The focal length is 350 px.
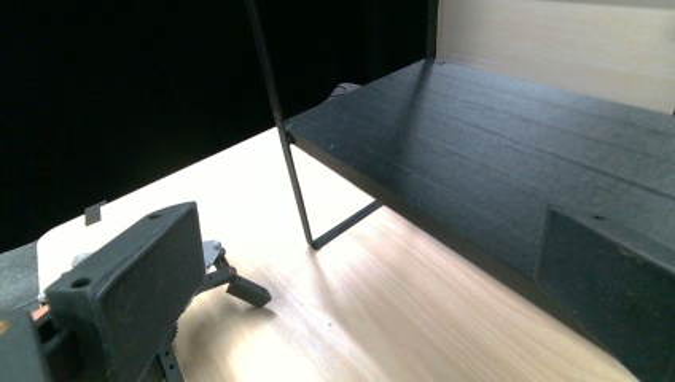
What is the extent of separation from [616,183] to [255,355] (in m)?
0.263

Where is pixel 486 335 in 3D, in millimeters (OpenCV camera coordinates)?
(112, 107, 256)

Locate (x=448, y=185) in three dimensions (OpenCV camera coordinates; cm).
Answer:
(6.2, -0.4, 19.1)

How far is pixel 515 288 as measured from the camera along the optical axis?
0.149 m

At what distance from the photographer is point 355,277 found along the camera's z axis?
31.2 centimetres

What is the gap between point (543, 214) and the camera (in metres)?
0.167

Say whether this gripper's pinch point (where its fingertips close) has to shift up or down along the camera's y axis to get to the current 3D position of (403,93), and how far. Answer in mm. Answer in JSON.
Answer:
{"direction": "up", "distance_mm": 91}

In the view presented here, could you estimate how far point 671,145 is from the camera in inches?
7.66

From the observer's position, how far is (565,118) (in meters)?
0.228

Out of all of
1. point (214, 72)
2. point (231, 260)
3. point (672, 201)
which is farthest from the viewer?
point (214, 72)

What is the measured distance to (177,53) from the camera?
2.780 feet

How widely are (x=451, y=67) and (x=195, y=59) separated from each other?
76.0 centimetres

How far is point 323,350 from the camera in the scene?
0.264 m

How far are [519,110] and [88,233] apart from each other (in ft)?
1.552

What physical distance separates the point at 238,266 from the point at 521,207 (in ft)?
0.861

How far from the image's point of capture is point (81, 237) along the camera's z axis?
408 millimetres

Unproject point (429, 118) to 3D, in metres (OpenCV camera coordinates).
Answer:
(0.067, -0.053, 0.250)

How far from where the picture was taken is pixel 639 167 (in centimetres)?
18.4

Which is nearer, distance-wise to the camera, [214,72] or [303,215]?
[303,215]

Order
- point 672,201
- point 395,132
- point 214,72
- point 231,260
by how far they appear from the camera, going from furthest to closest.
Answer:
point 214,72 → point 231,260 → point 395,132 → point 672,201

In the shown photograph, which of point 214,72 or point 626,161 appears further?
point 214,72

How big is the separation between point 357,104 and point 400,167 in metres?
0.097

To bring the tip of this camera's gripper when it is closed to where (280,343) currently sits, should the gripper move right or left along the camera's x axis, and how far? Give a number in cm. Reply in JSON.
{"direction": "left", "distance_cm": 5.3}

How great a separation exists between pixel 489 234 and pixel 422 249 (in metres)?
0.170

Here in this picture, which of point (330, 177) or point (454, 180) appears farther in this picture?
point (330, 177)

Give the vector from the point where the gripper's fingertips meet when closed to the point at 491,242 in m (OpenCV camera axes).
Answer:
(0.062, 0.015, 0.045)

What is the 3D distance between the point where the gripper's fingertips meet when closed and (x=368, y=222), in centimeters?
25.4
